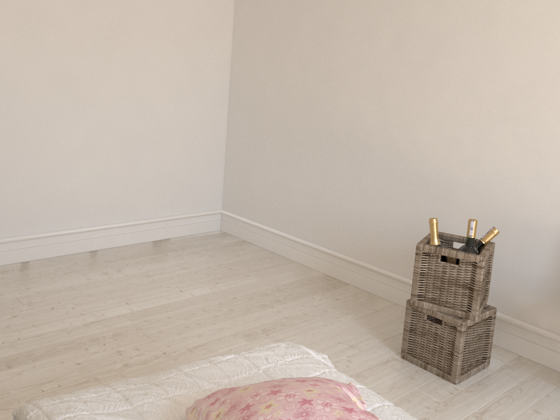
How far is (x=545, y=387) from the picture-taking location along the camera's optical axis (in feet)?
8.23

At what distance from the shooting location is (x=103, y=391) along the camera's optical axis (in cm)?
126

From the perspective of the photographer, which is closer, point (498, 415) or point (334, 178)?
point (498, 415)

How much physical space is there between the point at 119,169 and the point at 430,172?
6.35 ft

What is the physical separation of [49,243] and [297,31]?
2.00 meters

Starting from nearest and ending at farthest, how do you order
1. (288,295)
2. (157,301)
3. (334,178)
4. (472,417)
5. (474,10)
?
(472,417), (474,10), (157,301), (288,295), (334,178)

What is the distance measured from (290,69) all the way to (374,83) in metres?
0.68

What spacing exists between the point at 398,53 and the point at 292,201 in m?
1.20

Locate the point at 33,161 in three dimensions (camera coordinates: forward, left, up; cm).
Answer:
(332, 143, 28)

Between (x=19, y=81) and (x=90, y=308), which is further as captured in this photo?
(x=19, y=81)

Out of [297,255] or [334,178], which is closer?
[334,178]

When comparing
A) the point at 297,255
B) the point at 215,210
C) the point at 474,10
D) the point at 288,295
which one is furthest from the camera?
the point at 215,210

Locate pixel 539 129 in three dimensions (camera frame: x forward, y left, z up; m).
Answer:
(2.58, -1.15, 0.36)

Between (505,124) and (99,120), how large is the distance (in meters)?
2.32

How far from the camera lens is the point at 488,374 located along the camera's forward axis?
101 inches

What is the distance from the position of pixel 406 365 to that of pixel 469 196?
867 mm

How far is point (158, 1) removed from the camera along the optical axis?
3609mm

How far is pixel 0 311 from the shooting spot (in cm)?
277

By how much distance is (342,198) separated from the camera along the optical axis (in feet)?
11.4

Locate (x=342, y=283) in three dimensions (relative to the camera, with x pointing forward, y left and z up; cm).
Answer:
(350, -36, -43)

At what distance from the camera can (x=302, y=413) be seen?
975 millimetres

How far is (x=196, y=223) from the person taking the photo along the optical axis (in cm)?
422

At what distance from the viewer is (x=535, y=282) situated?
2685 millimetres
